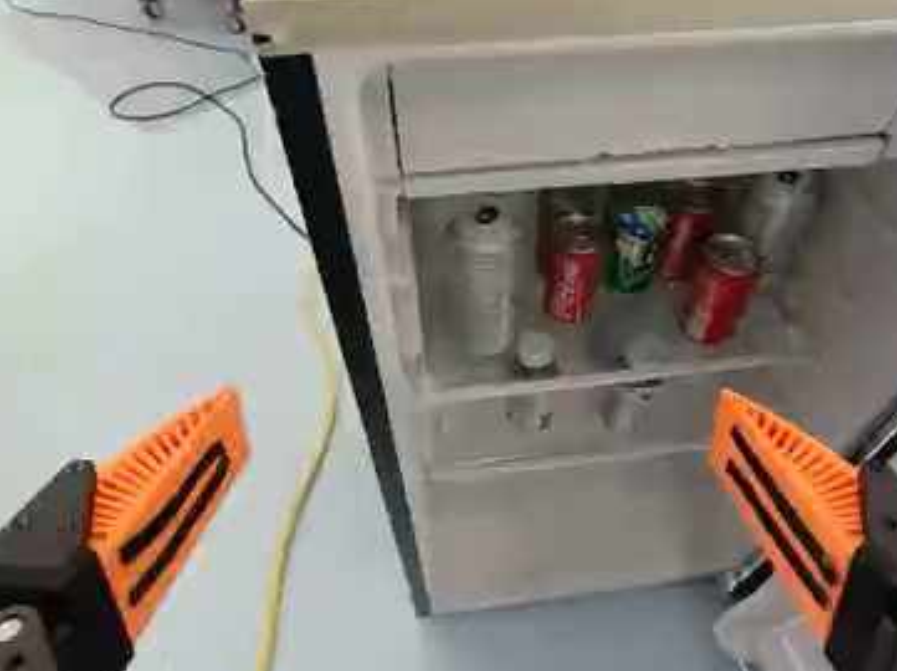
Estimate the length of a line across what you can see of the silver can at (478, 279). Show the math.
True size ≈ 5.4 cm
Edges: (453, 279), (515, 279)
Size in pixels = 515 − 453 = 62 px
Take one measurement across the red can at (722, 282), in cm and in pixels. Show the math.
True size ≈ 10.8 cm
Edges: (700, 342), (739, 238)
Size in pixels = √((739 − 700)² + (342 − 238)²) = 111 px
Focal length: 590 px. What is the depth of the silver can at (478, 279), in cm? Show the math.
Depth = focal length × true size / size in pixels = 590 × 5.4 / 62 = 51.4 cm
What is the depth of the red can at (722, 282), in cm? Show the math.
Depth = focal length × true size / size in pixels = 590 × 10.8 / 111 = 57.4 cm
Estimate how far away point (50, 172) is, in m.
1.439
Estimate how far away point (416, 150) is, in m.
0.360
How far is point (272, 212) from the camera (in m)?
1.324
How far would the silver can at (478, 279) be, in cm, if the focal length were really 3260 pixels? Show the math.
Depth = focal length × true size / size in pixels = 3260 × 5.4 / 62 = 283.9 cm
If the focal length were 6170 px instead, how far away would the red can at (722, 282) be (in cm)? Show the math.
Depth = focal length × true size / size in pixels = 6170 × 10.8 / 111 = 600.3 cm
